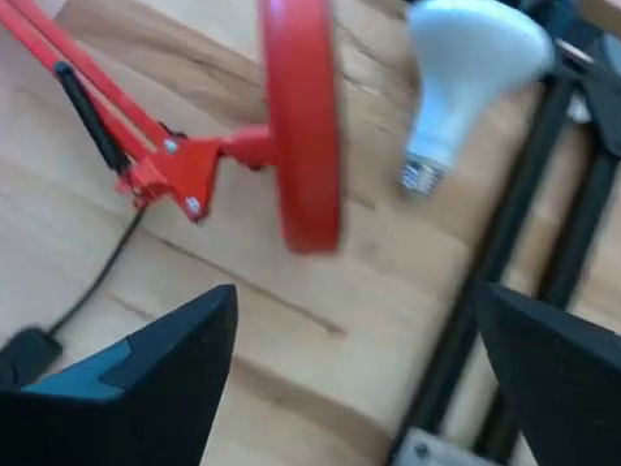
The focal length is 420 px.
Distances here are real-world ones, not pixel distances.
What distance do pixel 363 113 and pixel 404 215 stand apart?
0.077 m

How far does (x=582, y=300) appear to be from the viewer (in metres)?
0.282

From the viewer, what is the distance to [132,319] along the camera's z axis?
0.268 meters

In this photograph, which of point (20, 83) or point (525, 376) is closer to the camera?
point (525, 376)

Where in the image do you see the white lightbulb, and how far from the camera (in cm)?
(470, 64), 24.5 cm

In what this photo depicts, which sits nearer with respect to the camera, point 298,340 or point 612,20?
point 298,340

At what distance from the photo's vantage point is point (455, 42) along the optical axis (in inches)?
9.52

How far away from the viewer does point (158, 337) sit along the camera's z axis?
2.95 inches

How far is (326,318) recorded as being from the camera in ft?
0.915

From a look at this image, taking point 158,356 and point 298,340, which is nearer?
point 158,356

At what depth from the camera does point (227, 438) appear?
26.5 centimetres

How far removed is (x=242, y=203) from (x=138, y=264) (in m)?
0.076

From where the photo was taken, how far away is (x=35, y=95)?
0.277m

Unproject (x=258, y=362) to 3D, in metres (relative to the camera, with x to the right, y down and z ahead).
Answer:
(-0.033, 0.083, 0.272)

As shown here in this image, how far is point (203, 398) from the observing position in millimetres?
83

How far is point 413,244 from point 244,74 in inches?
6.48

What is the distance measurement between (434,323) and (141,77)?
0.843ft

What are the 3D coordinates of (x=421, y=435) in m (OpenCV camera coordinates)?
(0.071, 0.129, 0.264)
